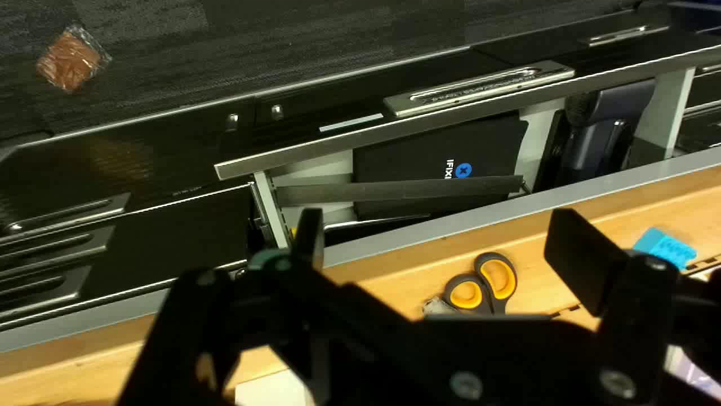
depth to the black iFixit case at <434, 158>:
503 millimetres
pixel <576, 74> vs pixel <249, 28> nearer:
pixel <576, 74>
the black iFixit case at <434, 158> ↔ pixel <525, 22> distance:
1015 millimetres
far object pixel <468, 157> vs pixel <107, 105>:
pixel <107, 105>
